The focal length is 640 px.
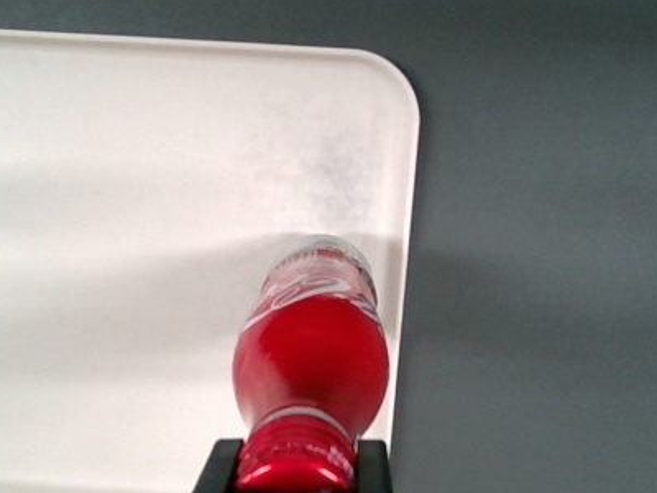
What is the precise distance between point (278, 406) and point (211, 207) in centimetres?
19.9

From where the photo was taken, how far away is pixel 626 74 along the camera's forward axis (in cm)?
31.8

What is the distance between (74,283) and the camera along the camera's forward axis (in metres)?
0.35

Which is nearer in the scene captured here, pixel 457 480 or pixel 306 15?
pixel 306 15

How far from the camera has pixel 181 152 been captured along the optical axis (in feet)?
1.08

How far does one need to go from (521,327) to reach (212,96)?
20.8 centimetres

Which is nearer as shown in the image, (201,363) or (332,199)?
(332,199)

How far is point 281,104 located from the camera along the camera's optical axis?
1.061ft

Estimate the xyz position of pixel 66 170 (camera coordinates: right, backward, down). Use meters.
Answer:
(-0.138, -0.334, -0.040)

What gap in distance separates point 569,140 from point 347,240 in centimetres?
12.6

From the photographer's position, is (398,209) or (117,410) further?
(117,410)

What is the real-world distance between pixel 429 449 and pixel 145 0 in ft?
0.95

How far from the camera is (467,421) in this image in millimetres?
365

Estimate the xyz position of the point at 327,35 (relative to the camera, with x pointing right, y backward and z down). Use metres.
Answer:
(0.000, -0.316, -0.105)

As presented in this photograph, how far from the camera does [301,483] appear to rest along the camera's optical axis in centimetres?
13.0

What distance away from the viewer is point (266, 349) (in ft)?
0.61

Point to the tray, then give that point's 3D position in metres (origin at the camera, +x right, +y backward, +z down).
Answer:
(46, 276), at (-0.155, -0.348, 0.017)

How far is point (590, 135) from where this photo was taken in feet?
1.07
